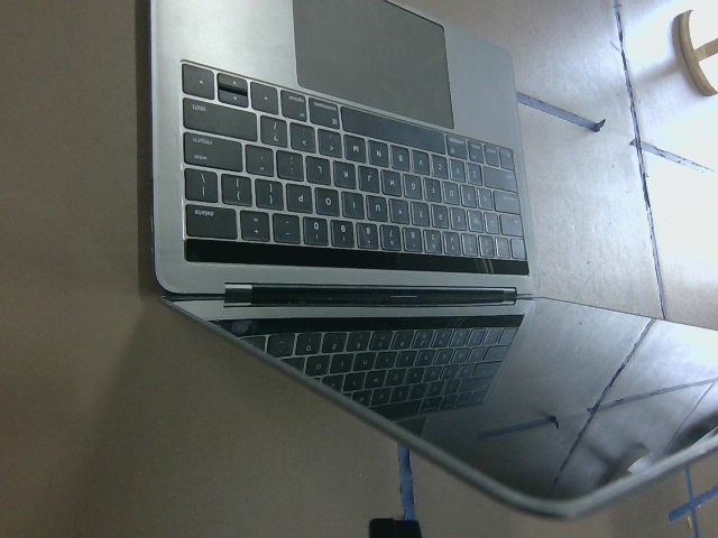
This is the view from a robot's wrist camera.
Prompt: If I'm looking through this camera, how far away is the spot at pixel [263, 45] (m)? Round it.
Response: 0.30 m.

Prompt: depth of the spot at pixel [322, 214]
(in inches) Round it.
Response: 12 in.

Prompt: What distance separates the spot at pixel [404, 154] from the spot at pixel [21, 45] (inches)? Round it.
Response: 9 in.

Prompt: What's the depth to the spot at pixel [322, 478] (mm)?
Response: 287 mm.

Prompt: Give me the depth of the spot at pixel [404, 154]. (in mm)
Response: 356 mm.

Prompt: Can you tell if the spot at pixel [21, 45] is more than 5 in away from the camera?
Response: Yes.

